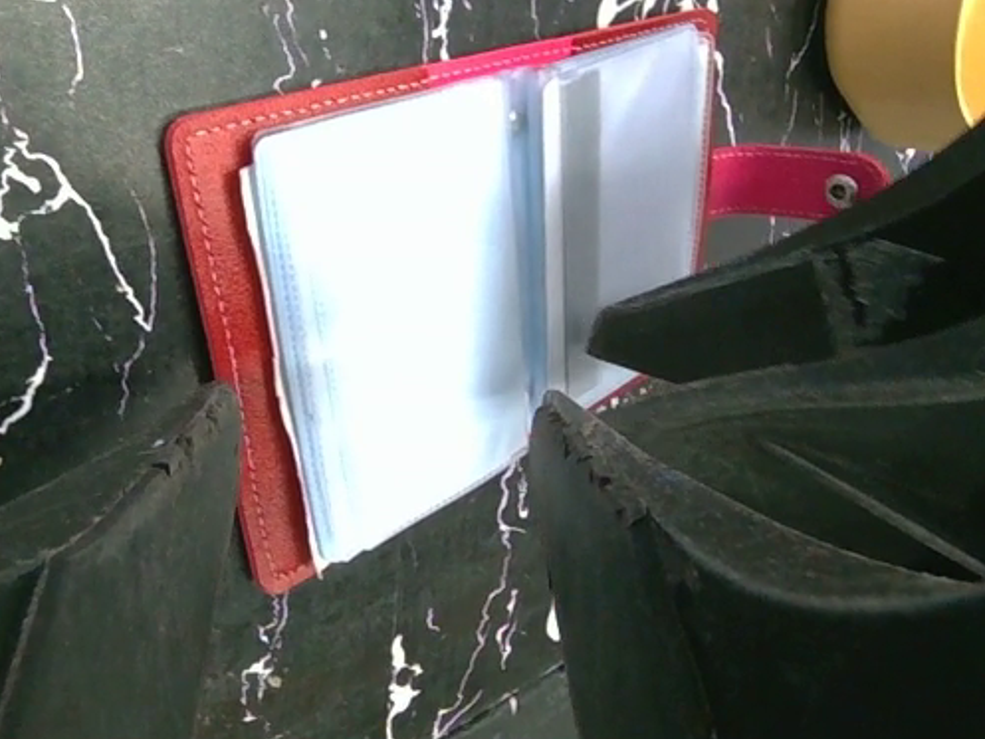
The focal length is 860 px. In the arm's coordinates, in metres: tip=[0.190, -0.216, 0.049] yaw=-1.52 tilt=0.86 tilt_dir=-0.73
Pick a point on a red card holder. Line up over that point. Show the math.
Red card holder: at (764, 179)
Where the gripper would land: (296, 358)
Offset right in the image ≈ 0.157 m
Offset up in the image ≈ 0.021 m
Image right, in the arm's axes = (cos(yaw), sin(yaw)) = (cos(-1.52), sin(-1.52)) = (0.051, -0.999)
Image up, in the arm's axes = (-sin(yaw), cos(yaw)) = (0.999, 0.051)
Move = offset right · image right + offset up · image up = 0.157 · (0.051, -0.999) + 0.021 · (0.999, 0.051) = (0.029, -0.156) m
Goal = tip + move = (0.190, -0.216) + (0.029, -0.156) = (0.219, -0.372) m
Length of the move = √(0.029² + (-0.156)²) = 0.159 m
Lined up before the move (within 0.02 m)? 0.159 ≥ 0.02, so no
